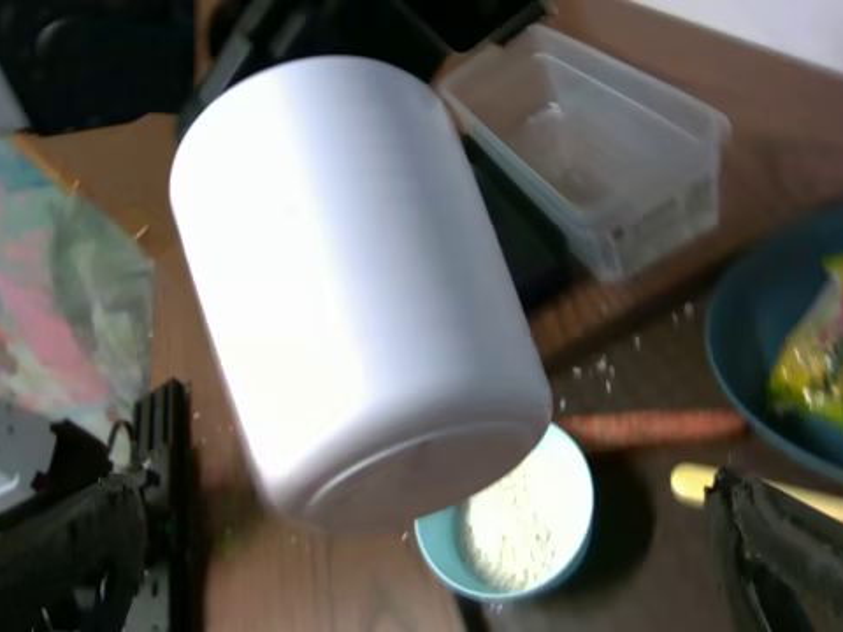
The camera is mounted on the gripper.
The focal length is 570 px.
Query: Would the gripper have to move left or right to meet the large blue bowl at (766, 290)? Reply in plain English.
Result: The large blue bowl at (766, 290) is positioned to the gripper's right.
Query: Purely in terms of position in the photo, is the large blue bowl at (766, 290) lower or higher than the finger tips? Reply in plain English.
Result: The large blue bowl at (766, 290) is higher in the photo.
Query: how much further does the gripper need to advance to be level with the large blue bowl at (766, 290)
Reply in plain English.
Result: The forward offset of the large blue bowl at (766, 290) from the gripper's fingertips along the gripper's pointing direction is 29.1 centimeters.
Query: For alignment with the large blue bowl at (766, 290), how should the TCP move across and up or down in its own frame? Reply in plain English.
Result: To line the gripper up with the large blue bowl at (766, 290) in its own frame, it should move 24.1 centimeters to the right and 7.6 centimeters down.
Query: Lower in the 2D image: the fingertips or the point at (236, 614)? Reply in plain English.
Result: In the 2D image, the point at (236, 614) appears lower than the fingertips.
